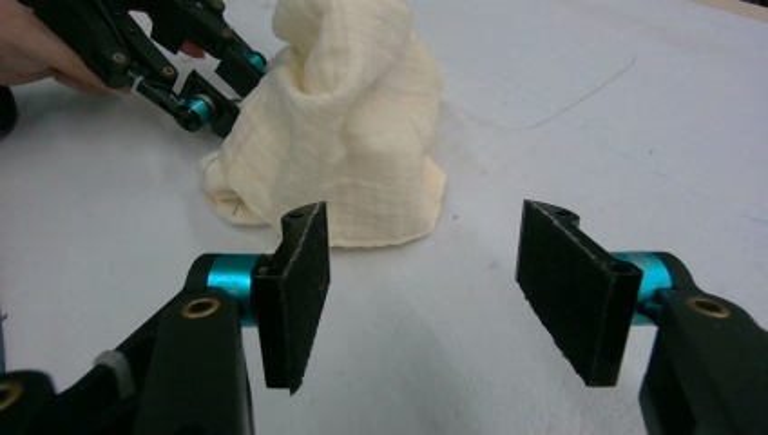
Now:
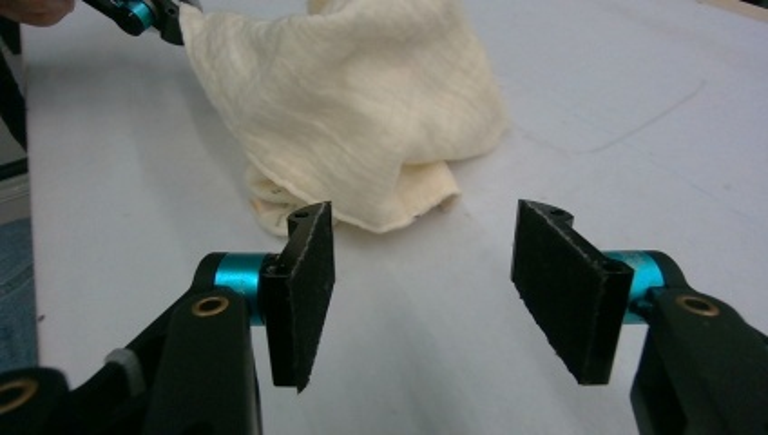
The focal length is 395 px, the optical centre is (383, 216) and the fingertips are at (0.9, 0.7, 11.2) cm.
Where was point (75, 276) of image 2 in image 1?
[38, 276]
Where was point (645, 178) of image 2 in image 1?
[579, 149]
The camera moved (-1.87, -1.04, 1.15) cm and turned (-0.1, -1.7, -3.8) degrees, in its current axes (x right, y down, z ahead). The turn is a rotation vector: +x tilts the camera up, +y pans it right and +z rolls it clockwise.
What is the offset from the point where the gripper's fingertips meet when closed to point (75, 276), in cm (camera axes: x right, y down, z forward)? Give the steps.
In image 1: (38, 276)
Lens distortion: small
Corrected for the turn = (38, 276) rotated by (0.1, 1.7, 3.8) degrees = (55, 252)
Shift in y = 252 - 276 = -24 px
Pixels from centre = 252 - 216 = 36 px
Depth = (focal length * move down - pixels from centre * move ahead) / shift = (395 * (-1.04) - 36 * 1.15) / (-24) = (-410.8 - 41.4) / (-24) = -452.2 / (-24) = 18.8 cm
Right of the camera = (x - centre x) * depth / focal length = (75 - 383) * 18.8 / 395 = -14.7 cm
Down from the camera = (y - centre y) * depth / focal length = (276 - 216) * 18.8 / 395 = 2.9 cm
From the fingertips = (right, down, depth) - fingertips = (-14.7, 2.9, 18.8) - (0.9, 0.7, 11.2) = (-15.6, 2.2, 7.6) cm
Would the fingertips close on that exact spot? no
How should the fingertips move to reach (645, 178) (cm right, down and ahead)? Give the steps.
In image 1: (579, 149)
Lens distortion: small
Corrected for the turn = (579, 149) rotated by (0.1, 1.7, 3.8) degrees = (598, 161)
Shift in x = 598 - 645 = -47 px
Pixels from centre = 598 - 383 = 215 px
Depth = (focal length * move right - pixels from centre * move ahead) / shift = (395 * (-1.87) - 215 * 1.15) / (-47) = (-738.65 - 247.25) / (-47) = -985.9 / (-47) = 21.0 cm
Right of the camera: about 14.1 cm
Down from the camera: about -2.1 cm
From the fingertips = (right, down, depth) - fingertips = (14.1, -2.1, 21.0) - (0.9, 0.7, 11.2) = (13.2, -2.8, 9.8) cm
Would the fingertips close on that exact spot? no
